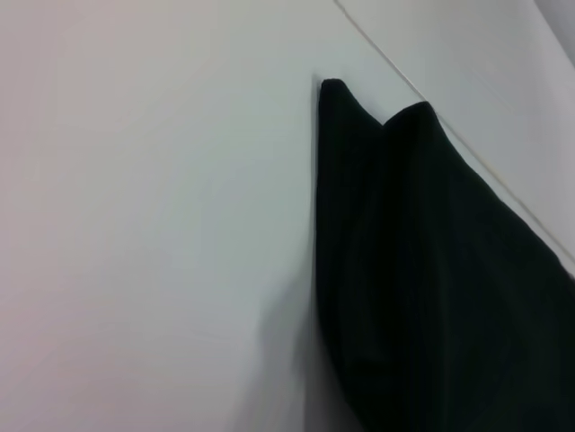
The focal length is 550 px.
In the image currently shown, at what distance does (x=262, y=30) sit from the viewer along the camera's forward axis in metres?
0.271

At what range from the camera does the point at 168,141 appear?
197 mm

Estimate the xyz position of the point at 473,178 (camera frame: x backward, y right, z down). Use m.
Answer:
(-0.329, 0.114, -0.024)

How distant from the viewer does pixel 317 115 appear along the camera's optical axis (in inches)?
11.09

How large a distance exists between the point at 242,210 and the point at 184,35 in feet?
0.249

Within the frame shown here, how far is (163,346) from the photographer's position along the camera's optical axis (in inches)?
6.54

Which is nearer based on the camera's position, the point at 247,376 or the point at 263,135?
the point at 247,376

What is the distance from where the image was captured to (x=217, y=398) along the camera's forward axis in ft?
0.572

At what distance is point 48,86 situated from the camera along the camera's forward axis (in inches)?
6.62

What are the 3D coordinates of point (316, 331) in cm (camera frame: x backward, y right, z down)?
(-22.2, 1.4, 4.6)

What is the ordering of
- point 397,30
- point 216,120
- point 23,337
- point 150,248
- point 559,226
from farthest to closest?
point 559,226 > point 397,30 > point 216,120 > point 150,248 > point 23,337

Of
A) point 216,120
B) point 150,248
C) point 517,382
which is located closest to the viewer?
point 150,248

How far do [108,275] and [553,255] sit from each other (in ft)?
1.194

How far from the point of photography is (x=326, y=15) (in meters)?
0.330

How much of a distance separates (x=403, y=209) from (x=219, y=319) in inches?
4.70

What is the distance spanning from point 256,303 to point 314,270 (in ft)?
0.135

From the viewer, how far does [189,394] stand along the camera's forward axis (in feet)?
0.548

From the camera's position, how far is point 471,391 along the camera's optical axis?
261mm

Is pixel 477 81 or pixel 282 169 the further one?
pixel 477 81

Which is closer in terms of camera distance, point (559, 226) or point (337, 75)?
point (337, 75)

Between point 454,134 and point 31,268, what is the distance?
350 millimetres

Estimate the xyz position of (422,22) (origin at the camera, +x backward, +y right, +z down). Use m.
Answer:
(-0.456, 0.117, -0.162)

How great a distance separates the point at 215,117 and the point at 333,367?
0.110 metres
